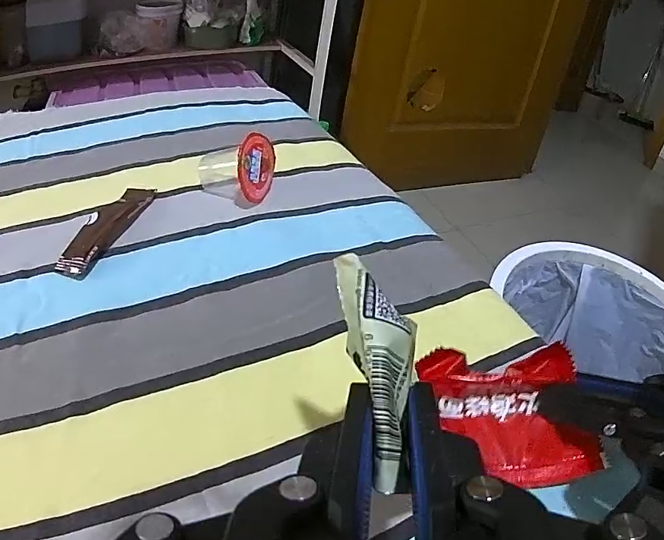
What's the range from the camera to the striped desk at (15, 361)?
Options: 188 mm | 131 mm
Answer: 188 mm
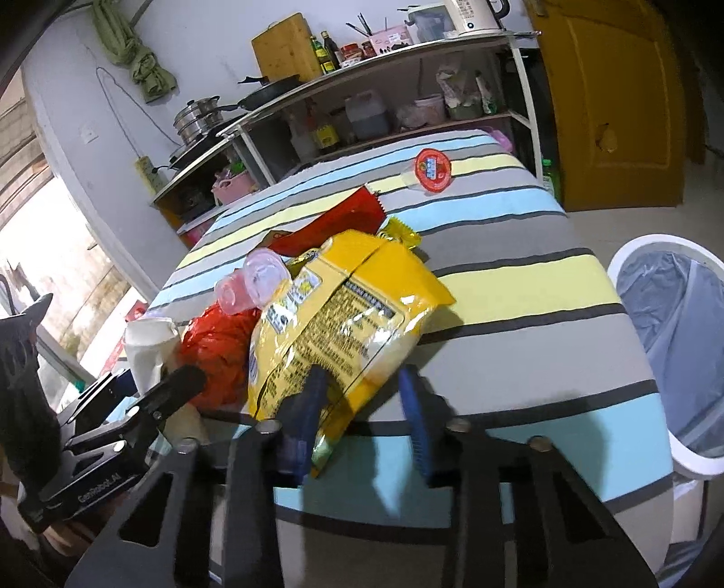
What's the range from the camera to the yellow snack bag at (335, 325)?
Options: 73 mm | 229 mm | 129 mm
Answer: 129 mm
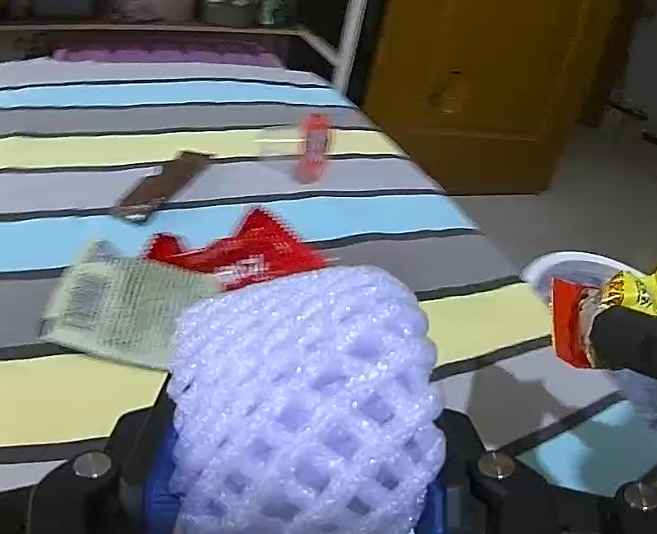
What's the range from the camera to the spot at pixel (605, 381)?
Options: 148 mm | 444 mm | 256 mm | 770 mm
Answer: 256 mm
